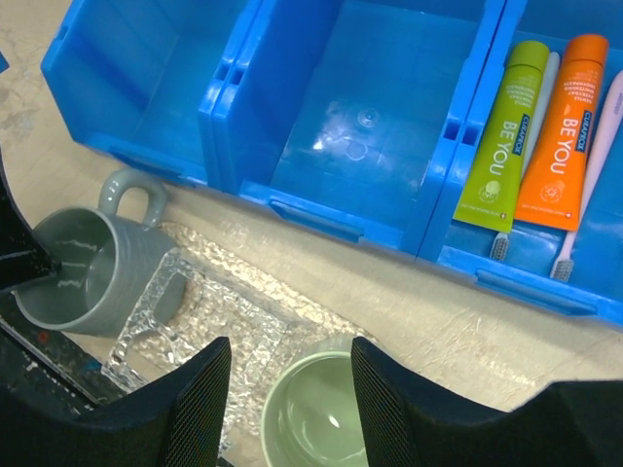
<question>What depth does the camera see the green tube at pixel 500,136 at?</question>
<answer>325 mm</answer>
<question>From this vantage point, how far off is the orange tube at pixel 570,131?</question>
<answer>317 mm</answer>
<question>Camera distance of the pale-green mug at pixel 313,416?</question>
<answer>310 mm</answer>
<question>How far from the camera would you say the spot at 336,65 is?</question>
<answer>390 mm</answer>
<question>How far are the pale-green mug at pixel 313,416 and the orange tube at pixel 570,131 from each other?</question>
<answer>284 mm</answer>
